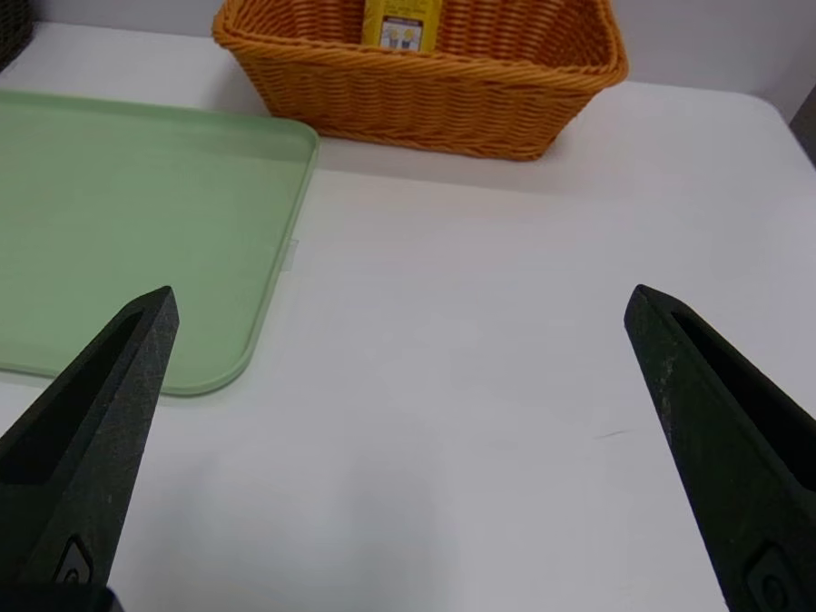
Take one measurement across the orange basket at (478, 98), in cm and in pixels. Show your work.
Physical span ≈ 25.9 cm
Edge pixels: (250, 79), (621, 79)
Apparent span = 621 − 250 = 371 px
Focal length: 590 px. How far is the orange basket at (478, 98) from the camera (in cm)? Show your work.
Depth = focal length × physical span ÷ apparent span = 590 × 25.9 ÷ 371 = 41.2 cm
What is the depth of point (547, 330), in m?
0.351
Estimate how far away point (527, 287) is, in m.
0.374
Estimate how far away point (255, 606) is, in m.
0.244
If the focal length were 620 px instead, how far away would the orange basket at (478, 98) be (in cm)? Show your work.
Depth = focal length × physical span ÷ apparent span = 620 × 25.9 ÷ 371 = 43.3 cm
